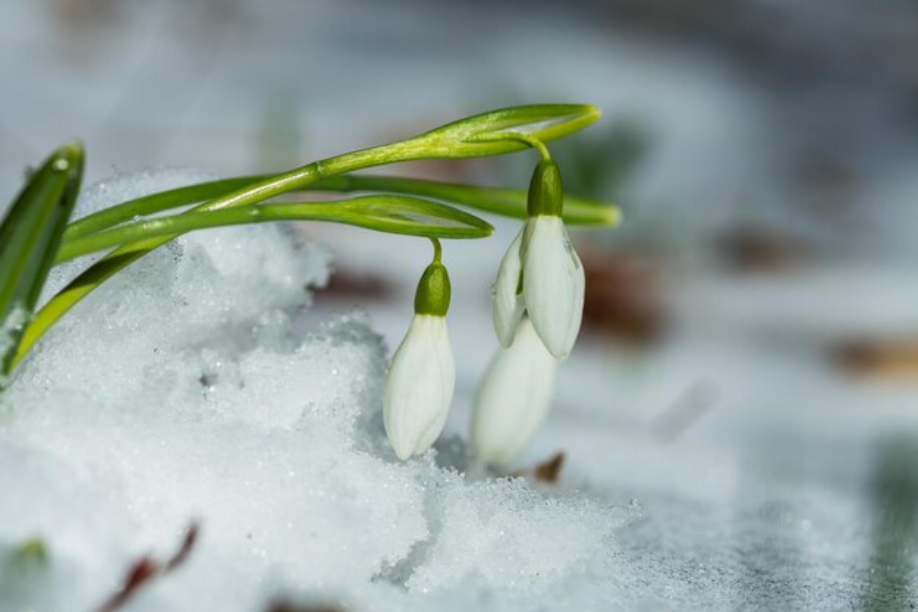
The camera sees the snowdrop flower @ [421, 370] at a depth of twenty-three centimetres.
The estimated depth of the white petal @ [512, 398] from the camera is twenty-six centimetres.
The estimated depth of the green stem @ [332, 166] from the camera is twenty-three centimetres.
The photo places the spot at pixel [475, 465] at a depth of twenty-six centimetres.
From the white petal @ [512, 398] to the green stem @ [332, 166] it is five centimetres.
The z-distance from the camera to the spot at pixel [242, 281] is twenty-six centimetres.
